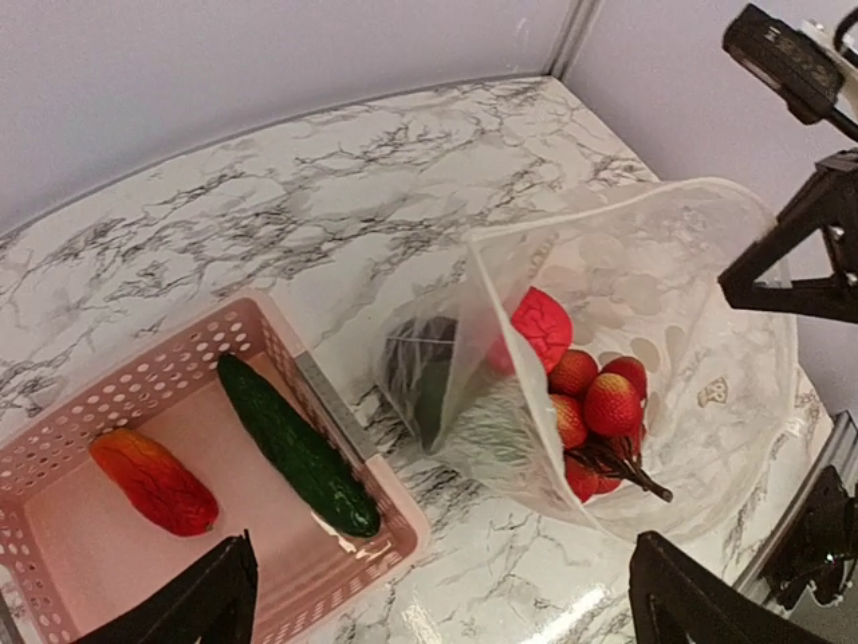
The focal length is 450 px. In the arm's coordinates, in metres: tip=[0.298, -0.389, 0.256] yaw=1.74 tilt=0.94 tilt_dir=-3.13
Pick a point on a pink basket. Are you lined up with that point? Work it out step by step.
Pink basket: at (82, 556)
Spot straight below the gripper: (381, 557)
Offset right in the image ≈ -0.239 m
Offset up in the image ≈ -0.032 m
Image right, in the arm's axes = (cos(yaw), sin(yaw)) = (cos(1.74), sin(1.74)) = (-0.168, 0.986)
Image up, in the arm's axes = (-sin(yaw), cos(yaw)) = (-0.986, -0.168)
Move = offset right × image right + offset up × image up = -0.239 × (-0.168, 0.986) + (-0.032) × (-0.986, -0.168) = (0.072, -0.230) m
Goal = tip + move = (0.298, -0.389) + (0.072, -0.230) = (0.370, -0.619) m
Distance to move = √(0.072² + (-0.230)²) = 0.241 m
Lined up (within 0.02 m)? 0.241 ≥ 0.02, so no
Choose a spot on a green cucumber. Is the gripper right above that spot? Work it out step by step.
Green cucumber: at (314, 468)
Spot straight below the gripper: (381, 557)
Offset right in the image ≈ -0.047 m
Offset up in the image ≈ 0.058 m
Image right, in the arm's axes = (cos(yaw), sin(yaw)) = (cos(1.74), sin(1.74)) = (-0.168, 0.986)
Image up, in the arm's axes = (-sin(yaw), cos(yaw)) = (-0.986, -0.168)
Move = offset right × image right + offset up × image up = -0.047 × (-0.168, 0.986) + 0.058 × (-0.986, -0.168) = (-0.049, -0.056) m
Goal = tip + move = (0.298, -0.389) + (-0.049, -0.056) = (0.249, -0.445) m
Distance to move = √((-0.049)² + (-0.056)²) = 0.074 m
Lined up (within 0.02 m)? 0.074 ≥ 0.02, so no
